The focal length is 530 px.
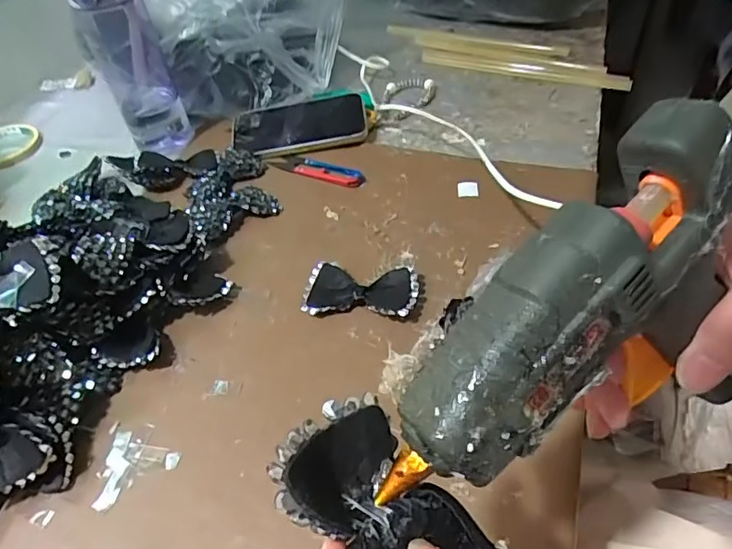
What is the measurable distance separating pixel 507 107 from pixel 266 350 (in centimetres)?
43.3

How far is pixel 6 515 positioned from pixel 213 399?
15.1 centimetres

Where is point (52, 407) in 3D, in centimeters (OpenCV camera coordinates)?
(-22.4, 9.6, 37.3)

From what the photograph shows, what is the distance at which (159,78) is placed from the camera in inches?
25.30

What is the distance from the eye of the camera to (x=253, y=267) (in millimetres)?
490

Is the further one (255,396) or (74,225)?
(74,225)

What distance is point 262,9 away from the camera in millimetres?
616

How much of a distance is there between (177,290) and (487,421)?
1.109 feet

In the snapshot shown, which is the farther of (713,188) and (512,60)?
(512,60)

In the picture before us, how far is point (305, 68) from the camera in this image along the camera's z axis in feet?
2.20

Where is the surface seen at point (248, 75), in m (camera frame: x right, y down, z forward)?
(-0.141, -0.239, 0.644)

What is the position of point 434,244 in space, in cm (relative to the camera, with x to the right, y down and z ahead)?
(6.4, -2.7, 49.6)

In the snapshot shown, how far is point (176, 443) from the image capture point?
14.70 inches

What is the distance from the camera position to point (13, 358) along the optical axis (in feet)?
1.22

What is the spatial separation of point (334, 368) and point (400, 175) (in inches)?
9.80

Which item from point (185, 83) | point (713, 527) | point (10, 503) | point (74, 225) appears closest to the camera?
point (10, 503)

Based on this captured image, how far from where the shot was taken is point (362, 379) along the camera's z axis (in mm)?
400

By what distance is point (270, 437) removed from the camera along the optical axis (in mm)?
370

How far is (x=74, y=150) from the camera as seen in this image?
2.202 feet

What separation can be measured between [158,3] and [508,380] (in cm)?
59.8

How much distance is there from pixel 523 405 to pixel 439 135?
19.15 inches

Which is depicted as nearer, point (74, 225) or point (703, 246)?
point (703, 246)

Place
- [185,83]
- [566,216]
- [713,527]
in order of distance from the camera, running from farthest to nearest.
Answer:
[185,83] → [713,527] → [566,216]
